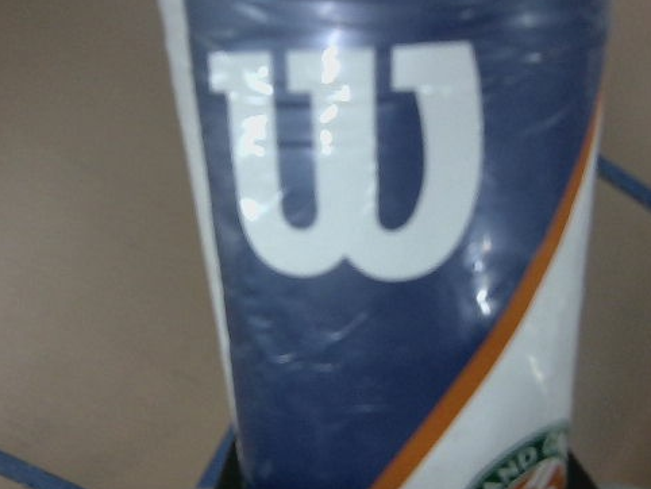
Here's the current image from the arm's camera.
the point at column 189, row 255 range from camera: 265 mm
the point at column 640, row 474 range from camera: 303 mm
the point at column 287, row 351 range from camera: 100 mm
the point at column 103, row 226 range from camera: 260 mm
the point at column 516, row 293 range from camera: 95 mm
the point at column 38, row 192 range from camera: 255 mm
